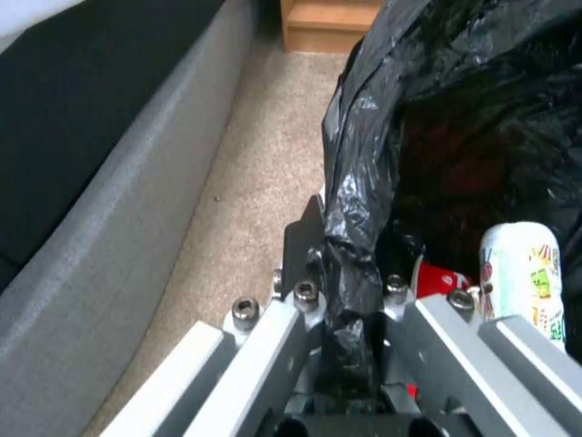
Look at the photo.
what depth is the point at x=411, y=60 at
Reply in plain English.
The camera is separated from the point at x=411, y=60 by 116 mm.
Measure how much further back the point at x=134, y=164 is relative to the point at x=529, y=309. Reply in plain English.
The point at x=134, y=164 is more remote from the camera than the point at x=529, y=309 by 193 mm.
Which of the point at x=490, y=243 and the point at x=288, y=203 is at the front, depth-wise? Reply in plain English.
Out of the point at x=490, y=243 and the point at x=288, y=203, closest to the camera is the point at x=490, y=243.
